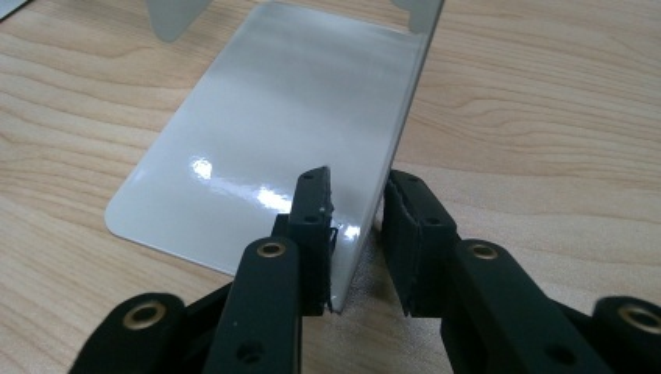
Prompt: Please estimate how far the point at (x=176, y=144) lies from the flat foot plate at (x=265, y=117). Measure in inches.
Response: 1.4

Prompt: Checking: how far is the flat foot plate at (x=265, y=117) from my camera right now, in inches?
Response: 5.4

Prompt: the depth at the point at (x=335, y=285), in inches?
Response: 4.0

Prompt: Along the viewing direction, how far away is the point at (x=176, y=144), in inches?
Response: 5.1

Prompt: I want to know how far the point at (x=84, y=130) is from the camera. Measure in inches.
Response: 5.2

Prompt: Tell me the distance from the viewpoint to the point at (x=197, y=153). Measure in inches.
Response: 5.0

Prompt: What distance is the point at (x=611, y=245) from the camera at, in inches?
Response: 4.4

Prompt: Identify whichever of the point at (x=273, y=45) and the point at (x=88, y=133) lies farther from the camera.
Response: point at (x=273, y=45)

